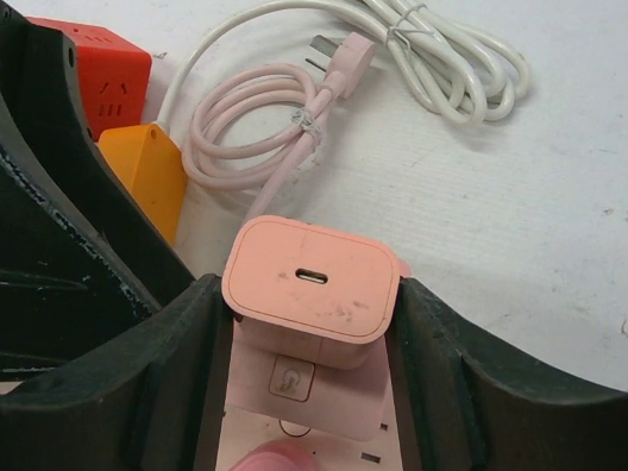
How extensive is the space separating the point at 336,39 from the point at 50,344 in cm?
27.2

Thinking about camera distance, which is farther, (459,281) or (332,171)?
(332,171)

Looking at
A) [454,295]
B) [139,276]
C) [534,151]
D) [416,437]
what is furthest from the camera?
[534,151]

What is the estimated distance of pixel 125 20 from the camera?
0.401 metres

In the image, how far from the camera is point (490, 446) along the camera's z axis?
6.1 cm

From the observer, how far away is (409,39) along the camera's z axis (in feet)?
0.965

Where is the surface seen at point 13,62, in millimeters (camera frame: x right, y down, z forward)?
(-106, -61, 180)

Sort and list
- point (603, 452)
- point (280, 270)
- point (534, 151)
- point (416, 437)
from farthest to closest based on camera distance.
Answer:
point (534, 151)
point (280, 270)
point (416, 437)
point (603, 452)

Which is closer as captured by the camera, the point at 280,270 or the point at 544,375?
the point at 544,375

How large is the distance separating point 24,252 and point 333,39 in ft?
0.866

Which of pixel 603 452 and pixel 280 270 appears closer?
pixel 603 452

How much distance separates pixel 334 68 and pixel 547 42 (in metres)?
0.130

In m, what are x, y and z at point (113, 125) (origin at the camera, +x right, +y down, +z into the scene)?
(-0.126, -0.069, 0.324)

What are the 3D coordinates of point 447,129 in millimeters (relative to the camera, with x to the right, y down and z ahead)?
(77, -61, 294)

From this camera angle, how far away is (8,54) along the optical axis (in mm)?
175

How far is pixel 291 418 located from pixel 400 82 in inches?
8.81

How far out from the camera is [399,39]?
0.300 meters

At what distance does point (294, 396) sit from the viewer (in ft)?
0.525

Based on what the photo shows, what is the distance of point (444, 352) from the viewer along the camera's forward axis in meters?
0.088

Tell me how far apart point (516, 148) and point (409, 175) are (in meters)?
0.060

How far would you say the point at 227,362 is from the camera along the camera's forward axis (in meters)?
0.138

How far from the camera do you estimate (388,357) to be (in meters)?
0.145

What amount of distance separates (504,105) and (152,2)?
11.27 inches
